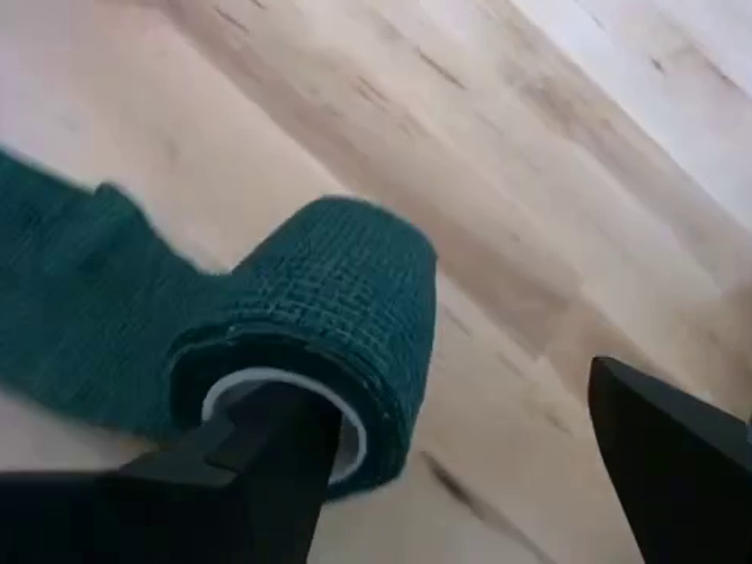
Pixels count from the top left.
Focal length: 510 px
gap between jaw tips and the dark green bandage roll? 0.09 m
